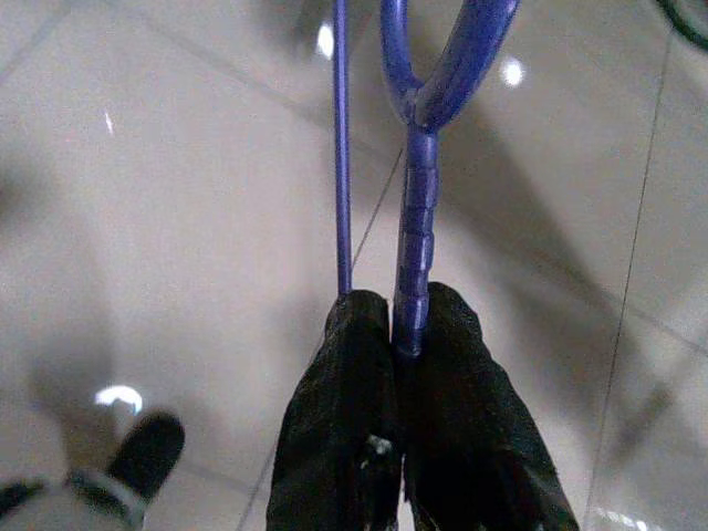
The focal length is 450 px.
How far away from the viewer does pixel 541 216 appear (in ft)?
2.963

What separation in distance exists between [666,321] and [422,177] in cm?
110.3

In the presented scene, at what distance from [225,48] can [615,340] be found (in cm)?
91.7

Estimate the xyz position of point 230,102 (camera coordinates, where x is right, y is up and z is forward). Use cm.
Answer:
(-20.1, 25.7, 72.8)

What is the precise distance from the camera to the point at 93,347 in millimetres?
587

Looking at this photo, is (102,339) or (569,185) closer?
(102,339)

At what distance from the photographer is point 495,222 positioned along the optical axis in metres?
0.867

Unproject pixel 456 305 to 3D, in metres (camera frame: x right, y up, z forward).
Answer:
(0.019, -0.009, 0.084)

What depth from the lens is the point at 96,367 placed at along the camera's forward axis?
58.2 cm

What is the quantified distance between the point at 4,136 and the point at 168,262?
27.4cm

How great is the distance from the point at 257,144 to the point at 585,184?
27.22 inches

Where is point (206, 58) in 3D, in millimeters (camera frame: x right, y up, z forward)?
(-242, 330, 730)

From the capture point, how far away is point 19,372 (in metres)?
0.557

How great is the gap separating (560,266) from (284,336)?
57.2cm

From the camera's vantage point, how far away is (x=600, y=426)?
0.844 meters

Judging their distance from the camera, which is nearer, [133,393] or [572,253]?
[133,393]

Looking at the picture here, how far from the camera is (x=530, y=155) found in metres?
0.922

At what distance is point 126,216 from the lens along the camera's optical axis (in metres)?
0.638

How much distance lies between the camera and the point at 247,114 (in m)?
0.733

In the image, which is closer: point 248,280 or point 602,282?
point 248,280

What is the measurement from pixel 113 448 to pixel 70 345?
0.144m
